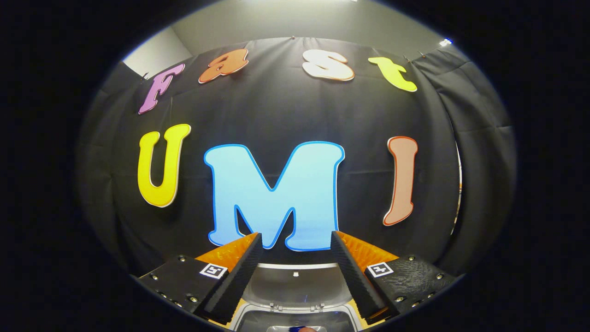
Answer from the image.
Operator: Could you figure out which of pixel x=315, y=184 and pixel x=259, y=251 is farther away?
Robot: Probably pixel x=315, y=184.
Operator: What is the depth value of pixel x=259, y=131 (centimeters)?
Robot: Close to 33.9 cm.
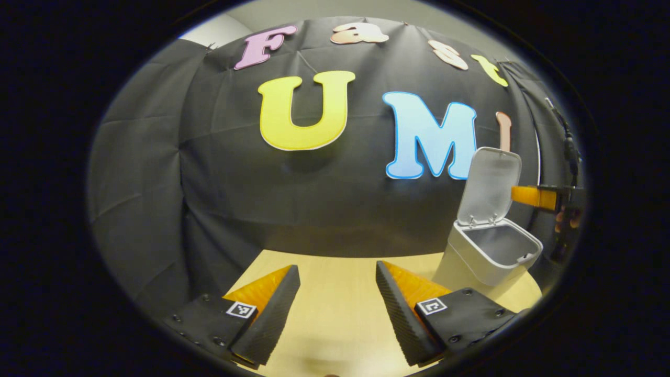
Operator: What is the depth value of the pale wooden table @ x=335, y=292 (centimeters)?
Robot: Close to 49.6 cm.
